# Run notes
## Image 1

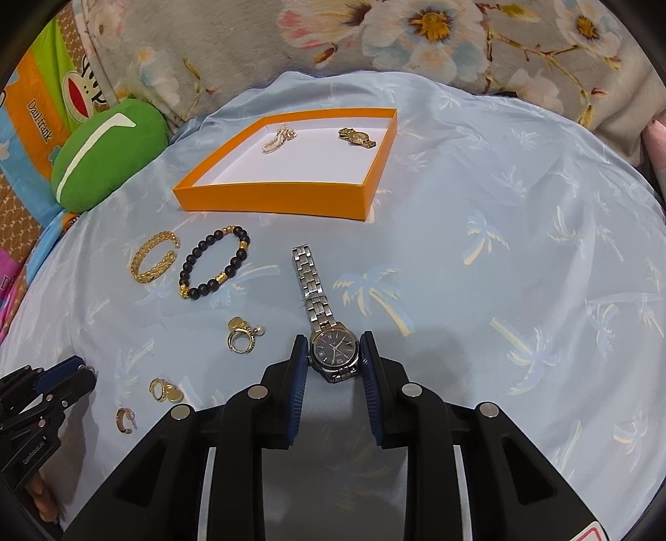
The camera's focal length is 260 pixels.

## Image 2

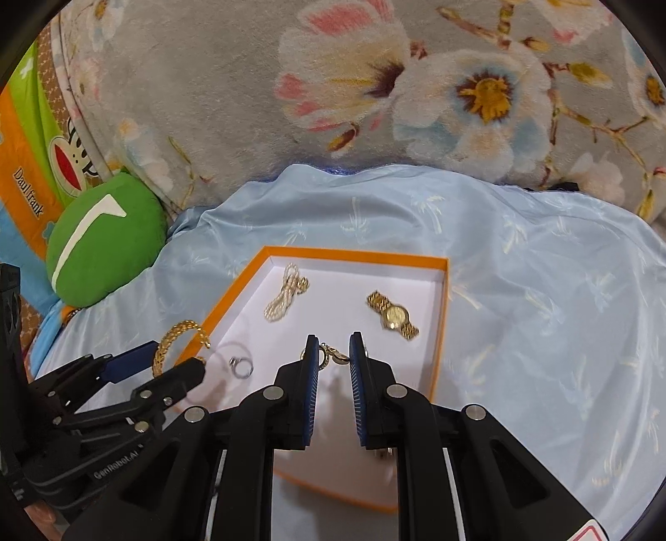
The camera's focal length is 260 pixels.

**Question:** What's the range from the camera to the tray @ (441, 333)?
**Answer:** 16.9 cm

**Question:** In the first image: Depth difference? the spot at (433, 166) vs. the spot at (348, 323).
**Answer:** 8.4 cm

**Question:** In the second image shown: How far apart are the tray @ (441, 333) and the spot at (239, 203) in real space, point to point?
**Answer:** 33.1 cm

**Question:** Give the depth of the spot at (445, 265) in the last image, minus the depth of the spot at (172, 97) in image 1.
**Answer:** -18.2 cm

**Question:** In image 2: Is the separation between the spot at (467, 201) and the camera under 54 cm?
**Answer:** yes

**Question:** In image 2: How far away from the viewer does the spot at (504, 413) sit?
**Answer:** 13.4 cm

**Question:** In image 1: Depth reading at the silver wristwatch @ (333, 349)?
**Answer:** 12.0 cm

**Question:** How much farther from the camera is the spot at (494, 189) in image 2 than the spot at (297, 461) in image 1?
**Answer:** 15.7 cm

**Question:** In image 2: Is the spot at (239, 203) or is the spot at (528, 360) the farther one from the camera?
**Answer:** the spot at (239, 203)

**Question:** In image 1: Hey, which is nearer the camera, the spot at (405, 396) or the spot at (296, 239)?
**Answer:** the spot at (405, 396)

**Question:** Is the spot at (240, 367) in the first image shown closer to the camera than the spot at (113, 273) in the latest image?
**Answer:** yes

